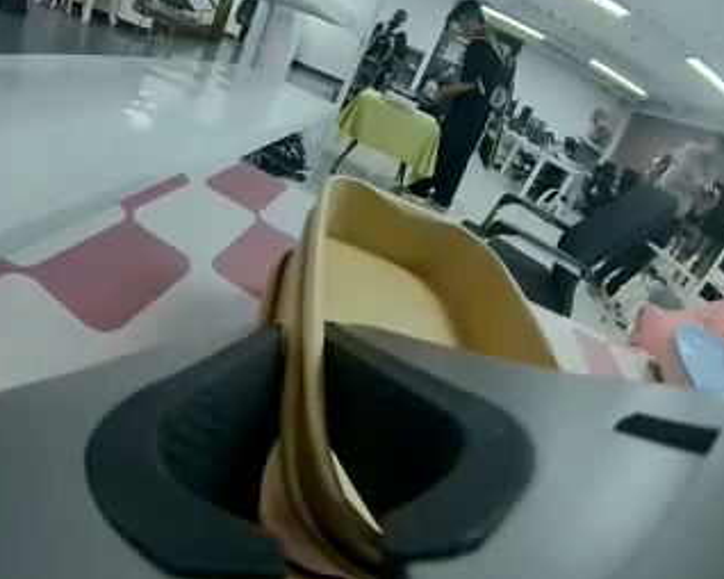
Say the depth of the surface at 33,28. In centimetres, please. 139.6 centimetres
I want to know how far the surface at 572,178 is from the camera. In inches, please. 162.8 inches
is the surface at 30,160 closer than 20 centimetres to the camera no
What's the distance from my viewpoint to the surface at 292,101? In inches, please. 48.8 inches
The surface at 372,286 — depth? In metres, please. 0.189 metres
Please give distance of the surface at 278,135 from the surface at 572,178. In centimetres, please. 451.2 centimetres
